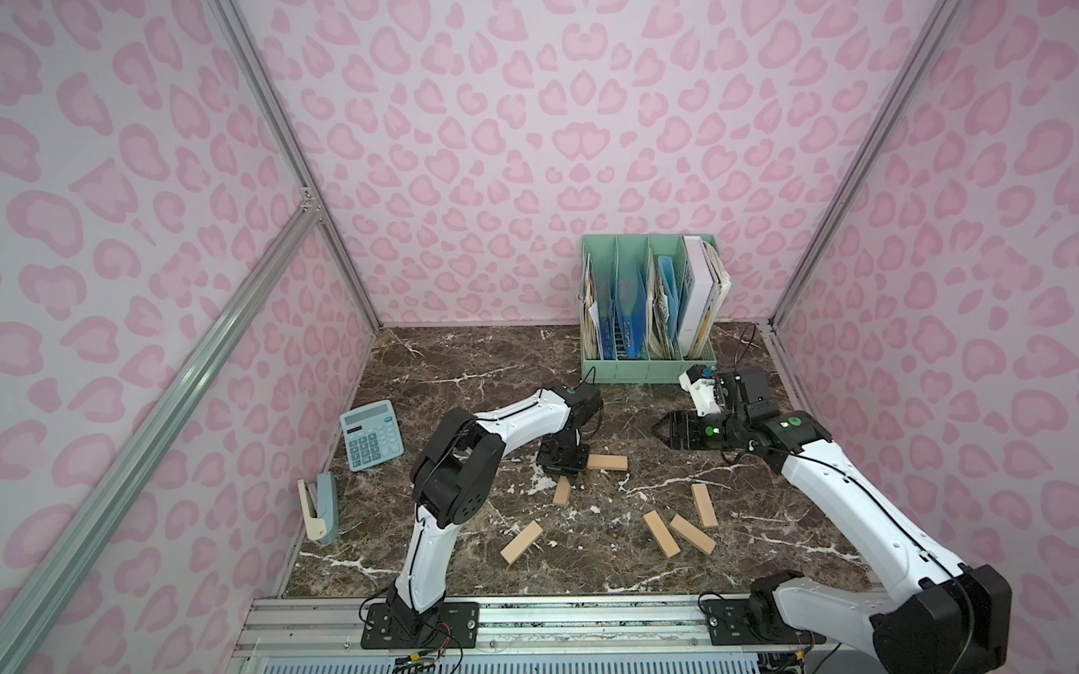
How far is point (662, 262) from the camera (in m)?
1.012
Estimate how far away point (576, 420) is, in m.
0.730
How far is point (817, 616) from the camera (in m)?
0.569
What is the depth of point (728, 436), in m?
0.658
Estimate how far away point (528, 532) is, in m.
0.851
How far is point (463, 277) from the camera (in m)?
1.150
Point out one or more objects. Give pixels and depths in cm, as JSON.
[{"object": "wooden block right upright", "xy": [705, 505], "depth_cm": 88.4}, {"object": "wooden block slanted right", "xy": [683, 527], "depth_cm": 85.2}, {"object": "wooden block", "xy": [658, 527], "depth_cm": 85.3}, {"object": "clear sleeve printed paper", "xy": [593, 249], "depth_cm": 106.6}, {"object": "teal desk calculator", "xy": [371, 436], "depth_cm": 98.2}, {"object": "wooden block", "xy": [530, 532], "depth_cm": 85.1}]
